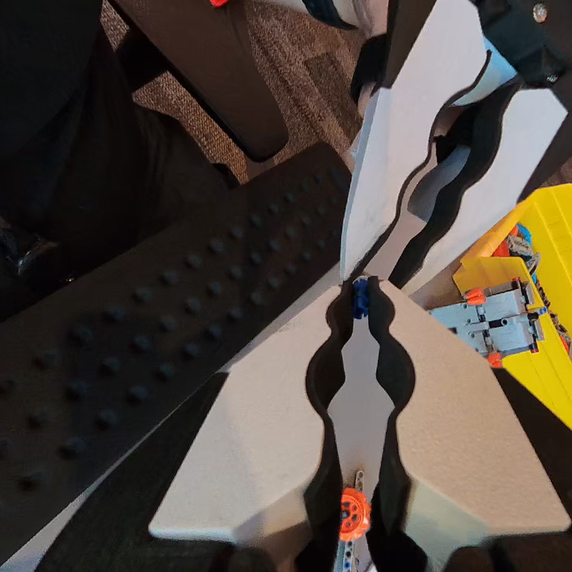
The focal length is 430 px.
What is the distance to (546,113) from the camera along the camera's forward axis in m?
0.15

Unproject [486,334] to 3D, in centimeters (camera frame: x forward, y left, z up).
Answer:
(40.3, -20.6, -5.1)

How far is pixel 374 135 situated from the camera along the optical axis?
0.14 metres

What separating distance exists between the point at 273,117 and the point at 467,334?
0.34 meters

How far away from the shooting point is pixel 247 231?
1.163 feet

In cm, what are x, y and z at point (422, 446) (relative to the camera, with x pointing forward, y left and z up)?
(7.1, -2.5, -2.9)

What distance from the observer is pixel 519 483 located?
61 mm

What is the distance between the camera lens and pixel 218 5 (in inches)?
51.32

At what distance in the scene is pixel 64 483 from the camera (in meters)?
0.26

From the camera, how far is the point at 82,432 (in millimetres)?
267

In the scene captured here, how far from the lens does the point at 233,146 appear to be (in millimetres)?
1255

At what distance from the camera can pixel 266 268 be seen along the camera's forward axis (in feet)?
1.16

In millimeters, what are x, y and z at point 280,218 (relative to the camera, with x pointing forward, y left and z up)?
(374, 0, 54)
